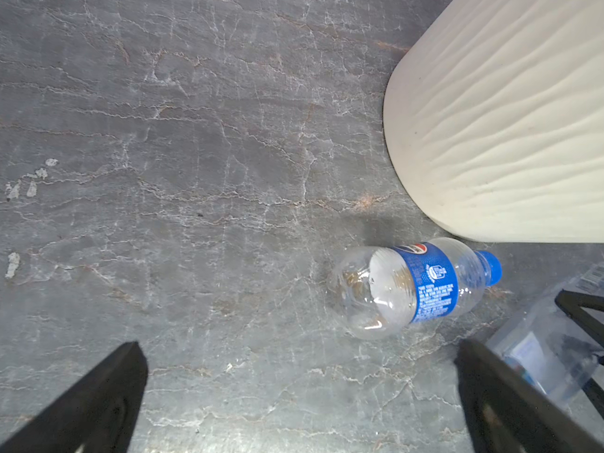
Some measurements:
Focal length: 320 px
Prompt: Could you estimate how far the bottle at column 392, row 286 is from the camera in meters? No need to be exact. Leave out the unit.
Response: 0.22

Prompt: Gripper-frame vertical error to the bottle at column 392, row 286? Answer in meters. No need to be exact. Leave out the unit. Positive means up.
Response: -0.07

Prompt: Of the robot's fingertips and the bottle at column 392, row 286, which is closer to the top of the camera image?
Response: the bottle at column 392, row 286

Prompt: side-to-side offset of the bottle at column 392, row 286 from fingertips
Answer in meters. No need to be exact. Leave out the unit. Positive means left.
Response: -0.07

